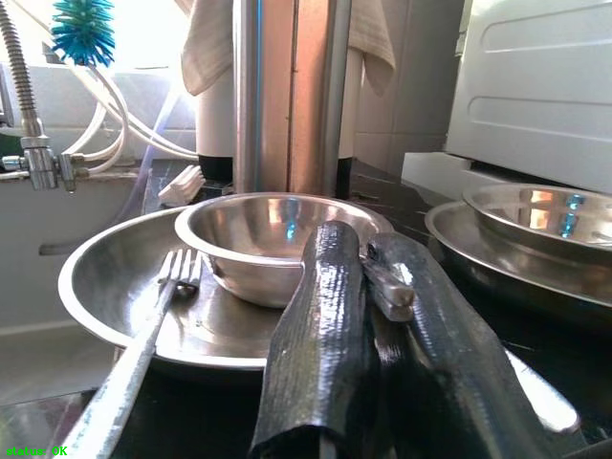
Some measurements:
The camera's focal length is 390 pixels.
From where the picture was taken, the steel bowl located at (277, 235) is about 257 millimeters away.
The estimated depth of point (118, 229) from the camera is 239 millimeters.
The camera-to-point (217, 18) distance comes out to 417 millimeters.
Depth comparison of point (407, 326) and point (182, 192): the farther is point (182, 192).
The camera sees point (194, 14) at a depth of 414 millimeters.
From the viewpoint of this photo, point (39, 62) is 469 millimeters away.
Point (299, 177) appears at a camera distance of 395 millimeters.
